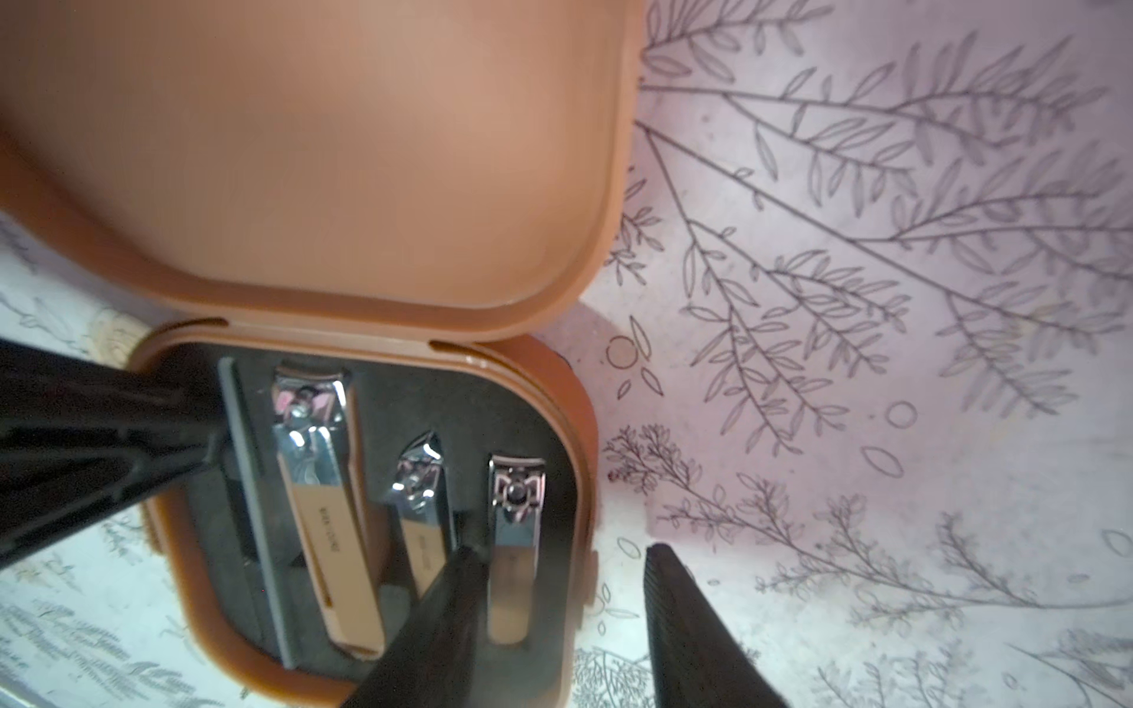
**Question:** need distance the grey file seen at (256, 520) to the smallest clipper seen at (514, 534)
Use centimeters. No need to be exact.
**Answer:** 7 centimeters.

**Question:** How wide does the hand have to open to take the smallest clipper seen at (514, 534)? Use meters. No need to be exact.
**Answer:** 0.01 meters.

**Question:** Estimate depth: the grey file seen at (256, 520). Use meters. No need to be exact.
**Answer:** 0.10 meters.

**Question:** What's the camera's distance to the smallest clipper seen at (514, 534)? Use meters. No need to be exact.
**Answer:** 0.09 meters.

